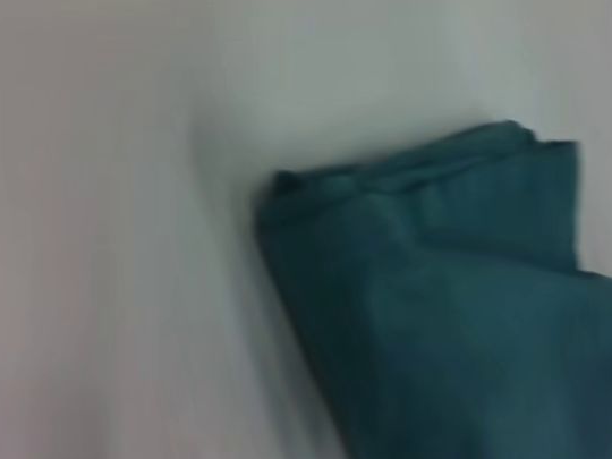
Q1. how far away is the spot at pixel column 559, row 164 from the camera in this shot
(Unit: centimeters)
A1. 36.0 cm

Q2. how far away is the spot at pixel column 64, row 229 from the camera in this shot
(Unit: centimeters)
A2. 18.2 cm

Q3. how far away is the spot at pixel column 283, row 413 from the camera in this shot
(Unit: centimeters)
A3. 24.2 cm

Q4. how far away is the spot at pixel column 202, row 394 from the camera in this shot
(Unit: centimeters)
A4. 21.2 cm

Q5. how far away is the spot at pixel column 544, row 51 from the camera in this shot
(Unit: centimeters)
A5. 56.5 cm

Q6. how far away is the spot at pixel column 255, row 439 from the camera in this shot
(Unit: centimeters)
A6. 22.8 cm

